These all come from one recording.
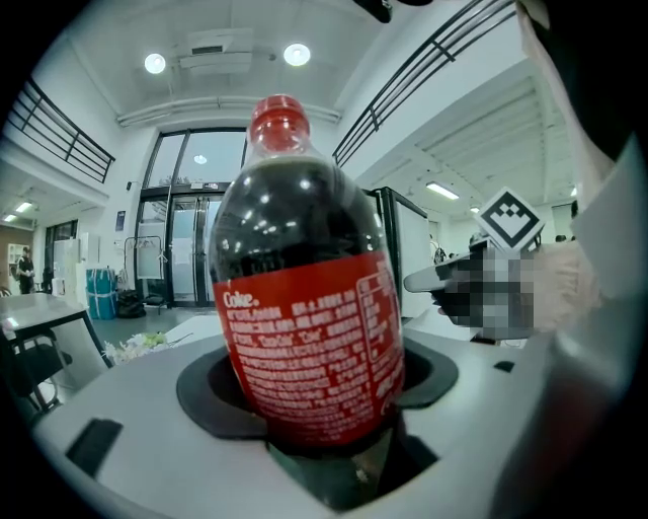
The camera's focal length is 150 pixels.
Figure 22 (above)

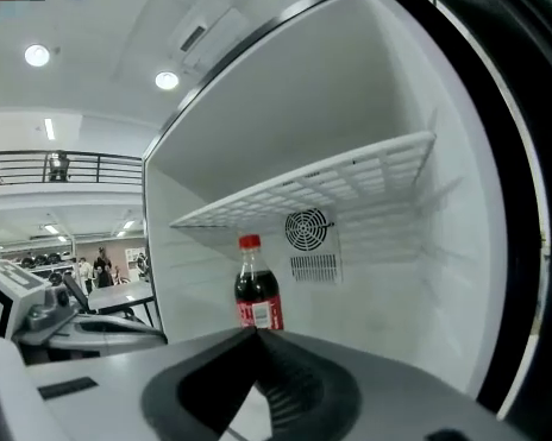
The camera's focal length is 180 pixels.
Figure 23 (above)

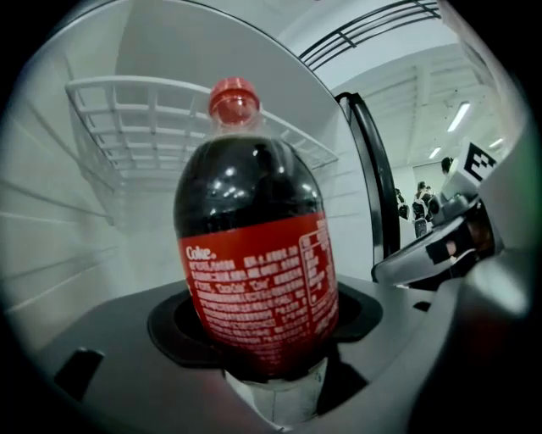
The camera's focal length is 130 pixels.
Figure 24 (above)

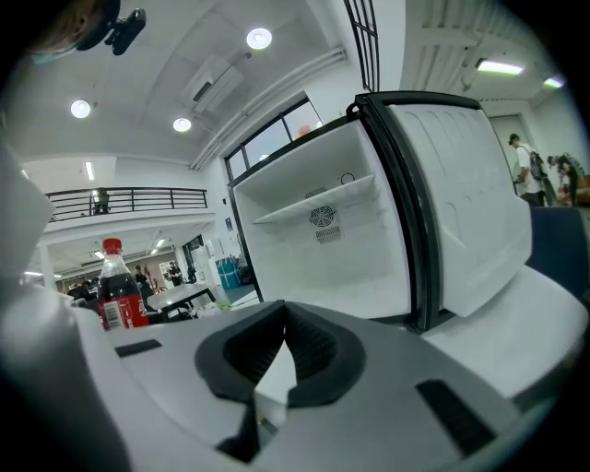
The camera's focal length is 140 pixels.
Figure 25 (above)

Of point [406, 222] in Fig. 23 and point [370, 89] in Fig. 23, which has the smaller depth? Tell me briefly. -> That would be point [370, 89] in Fig. 23.
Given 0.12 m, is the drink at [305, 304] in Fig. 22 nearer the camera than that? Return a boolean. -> true
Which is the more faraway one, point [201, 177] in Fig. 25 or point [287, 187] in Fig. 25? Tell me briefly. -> That's point [201, 177] in Fig. 25.
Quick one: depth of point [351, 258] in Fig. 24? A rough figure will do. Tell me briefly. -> Somewhere near 0.2 m.
